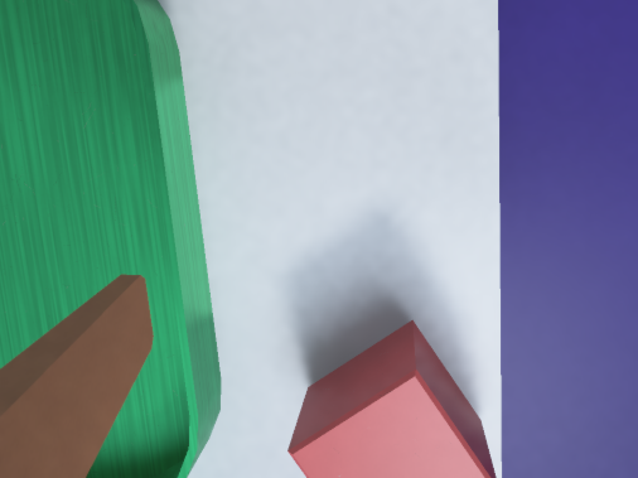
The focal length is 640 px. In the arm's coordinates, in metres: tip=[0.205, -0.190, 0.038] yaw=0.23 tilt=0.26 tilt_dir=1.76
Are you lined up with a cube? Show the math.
Cube: pixel (390, 418)
Spot straight below the gripper: (399, 235)
Offset right in the image ≈ -0.002 m
Offset up in the image ≈ -0.040 m
Image right, in the arm's axes = (cos(yaw), sin(yaw)) = (cos(0.23), sin(0.23)) = (0.974, 0.228)
Image up, in the arm's axes = (-sin(yaw), cos(yaw)) = (-0.228, 0.974)
Move = offset right · image right + offset up · image up = -0.002 · (0.974, 0.228) + (-0.040) · (-0.228, 0.974) = (0.007, -0.039) m
New position = tip + move = (0.205, -0.190) + (0.007, -0.039) = (0.212, -0.229) m
Distance to move = √(0.007² + (-0.039)²) = 0.040 m
Lined up (within 0.02 m)? 0.040 ≥ 0.02, so no
